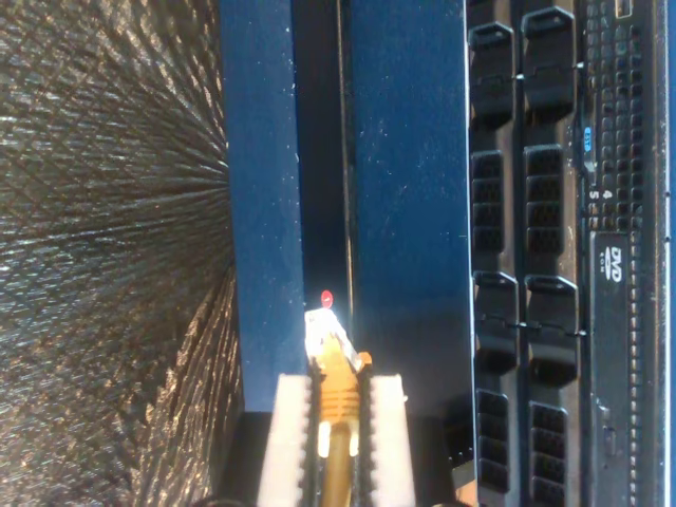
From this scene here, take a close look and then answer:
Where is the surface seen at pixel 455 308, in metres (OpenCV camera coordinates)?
(0.090, 0.048, 0.529)

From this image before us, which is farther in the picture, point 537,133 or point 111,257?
point 111,257

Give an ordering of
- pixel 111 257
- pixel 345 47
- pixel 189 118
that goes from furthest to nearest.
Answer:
pixel 345 47, pixel 189 118, pixel 111 257

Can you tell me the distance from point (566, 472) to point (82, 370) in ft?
0.692

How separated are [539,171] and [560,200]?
15mm

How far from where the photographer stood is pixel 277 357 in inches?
15.83

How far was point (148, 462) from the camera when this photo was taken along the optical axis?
0.977ft

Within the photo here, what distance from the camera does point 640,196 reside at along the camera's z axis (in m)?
0.246

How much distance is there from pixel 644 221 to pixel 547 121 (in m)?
0.056

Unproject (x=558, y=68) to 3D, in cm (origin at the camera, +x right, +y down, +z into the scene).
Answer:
(8.6, -7.4, 26.3)

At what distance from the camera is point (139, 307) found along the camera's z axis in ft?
0.980

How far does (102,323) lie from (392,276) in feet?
0.785

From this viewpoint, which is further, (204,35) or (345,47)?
(345,47)

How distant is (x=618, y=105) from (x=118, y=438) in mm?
252

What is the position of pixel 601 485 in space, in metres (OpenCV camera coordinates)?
(0.105, 0.096, 0.265)

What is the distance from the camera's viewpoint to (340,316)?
15.57 inches

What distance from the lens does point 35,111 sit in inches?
10.40

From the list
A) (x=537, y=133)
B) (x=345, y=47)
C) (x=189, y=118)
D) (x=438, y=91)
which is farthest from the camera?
(x=438, y=91)

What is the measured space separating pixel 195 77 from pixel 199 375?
146 millimetres

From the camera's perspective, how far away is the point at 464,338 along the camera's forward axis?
1.768 ft

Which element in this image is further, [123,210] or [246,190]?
[246,190]

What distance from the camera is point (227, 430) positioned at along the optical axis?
1.078 ft

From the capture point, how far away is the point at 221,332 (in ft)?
1.080
